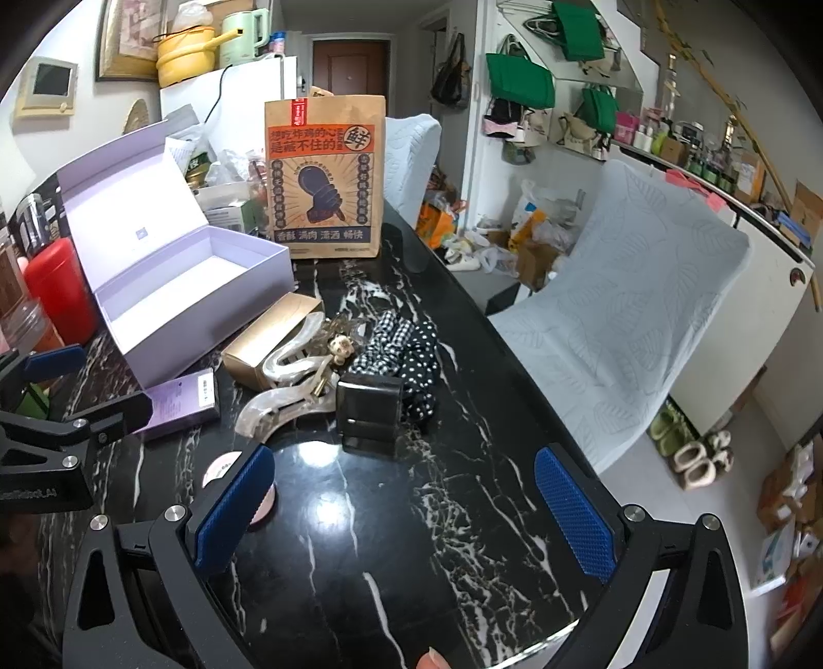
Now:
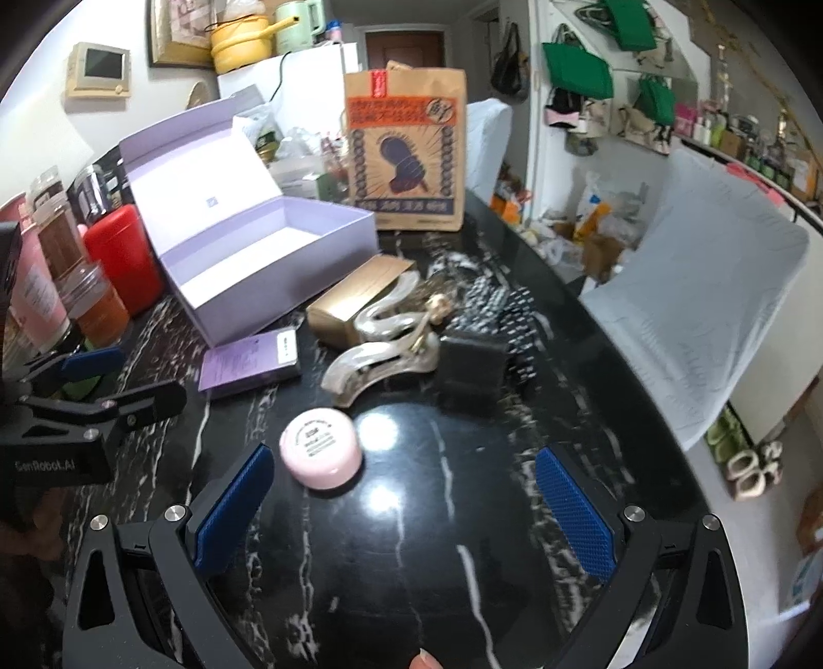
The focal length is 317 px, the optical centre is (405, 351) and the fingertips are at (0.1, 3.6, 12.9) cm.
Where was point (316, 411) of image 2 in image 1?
[232, 454]
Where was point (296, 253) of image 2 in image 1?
[215, 293]
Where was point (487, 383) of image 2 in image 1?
[383, 423]
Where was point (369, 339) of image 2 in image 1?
[275, 384]
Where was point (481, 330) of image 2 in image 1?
[382, 369]
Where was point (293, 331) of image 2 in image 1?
[211, 374]
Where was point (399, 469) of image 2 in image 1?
[309, 505]
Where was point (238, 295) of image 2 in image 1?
[162, 339]
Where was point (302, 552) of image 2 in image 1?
[231, 581]
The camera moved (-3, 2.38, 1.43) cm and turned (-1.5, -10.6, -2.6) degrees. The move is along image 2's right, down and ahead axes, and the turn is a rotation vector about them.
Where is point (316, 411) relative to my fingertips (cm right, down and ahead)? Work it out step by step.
Match in image 1: (232, 454)
Lens distortion: too large to triangulate
Depth ≈ 19.1 cm
Right of the camera ≈ -5.6 cm
Down from the camera ≈ 3.8 cm
Offset = (right, down, depth) - fingertips = (-5.6, 3.8, 19.1) - (0.1, 3.6, 12.9) = (-5.7, 0.2, 6.2) cm
If I closed now, would that point be between the fingertips? no
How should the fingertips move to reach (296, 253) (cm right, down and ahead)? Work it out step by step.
Match in image 1: (215, 293)
Lens distortion: large, but it has little effect on this depth
With the camera's turn undone = (215, 293) rotated by (1.5, 10.6, 2.6) degrees = (289, 283)
Parallax in y = 283 - 253 = 30 px
Pixels from centre = 283 - 351 = -68 px
Depth = (focal length * move down - pixels from centre * move ahead) / parallax = (317 * 2.38 - (-68) * 1.43) / 30 = (754.46 - (-97.24)) / 30 = 851.7 / 30 = 28.4 cm
Right of the camera ≈ -10.5 cm
Down from the camera ≈ -9.5 cm
Offset = (right, down, depth) - fingertips = (-10.5, -9.5, 28.4) - (0.1, 3.6, 12.9) = (-10.6, -13.1, 15.5) cm
If I closed now, would that point be between the fingertips? no
